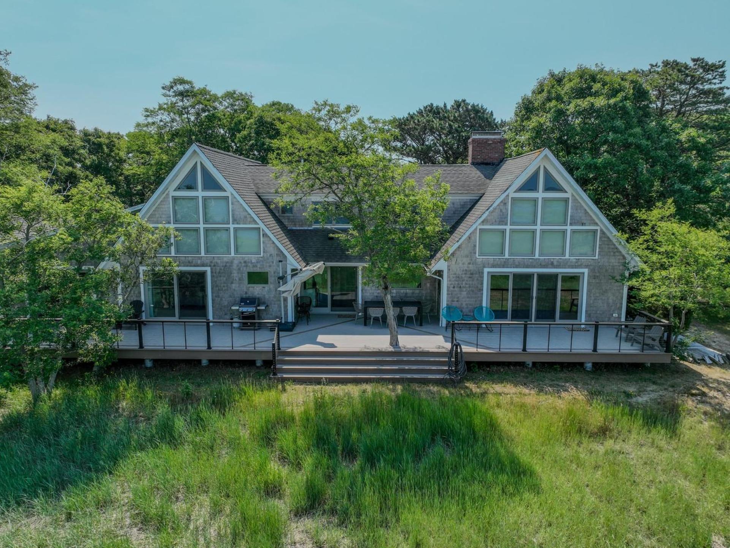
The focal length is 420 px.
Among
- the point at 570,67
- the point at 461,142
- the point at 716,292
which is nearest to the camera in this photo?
the point at 716,292

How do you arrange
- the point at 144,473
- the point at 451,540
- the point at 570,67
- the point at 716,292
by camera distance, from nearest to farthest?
the point at 451,540, the point at 144,473, the point at 716,292, the point at 570,67

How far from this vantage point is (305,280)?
49.4 feet

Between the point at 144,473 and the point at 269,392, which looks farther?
the point at 269,392

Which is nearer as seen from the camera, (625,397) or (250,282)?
(625,397)

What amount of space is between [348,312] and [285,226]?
14.6 feet

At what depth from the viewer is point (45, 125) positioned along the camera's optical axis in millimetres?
32697

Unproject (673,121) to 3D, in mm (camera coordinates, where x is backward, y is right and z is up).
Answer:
(-19715, 14567, 7190)

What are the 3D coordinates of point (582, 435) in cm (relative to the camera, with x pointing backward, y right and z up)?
(-936, 488, -361)

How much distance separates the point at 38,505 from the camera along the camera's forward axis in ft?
23.5

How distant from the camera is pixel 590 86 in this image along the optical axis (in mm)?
20461

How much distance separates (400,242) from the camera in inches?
496

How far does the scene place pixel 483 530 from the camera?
21.6ft

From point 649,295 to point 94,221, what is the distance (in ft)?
56.2

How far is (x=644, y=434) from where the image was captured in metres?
9.48

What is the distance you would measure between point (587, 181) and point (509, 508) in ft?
58.5

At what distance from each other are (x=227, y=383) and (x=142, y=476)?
394cm

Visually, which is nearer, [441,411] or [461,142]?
[441,411]

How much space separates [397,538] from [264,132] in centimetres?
3015

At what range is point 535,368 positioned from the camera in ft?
43.2

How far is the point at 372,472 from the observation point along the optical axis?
26.0 feet

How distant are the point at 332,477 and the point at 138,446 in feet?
14.0

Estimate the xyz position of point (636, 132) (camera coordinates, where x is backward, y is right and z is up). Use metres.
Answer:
(-17.88, 11.63, 6.05)
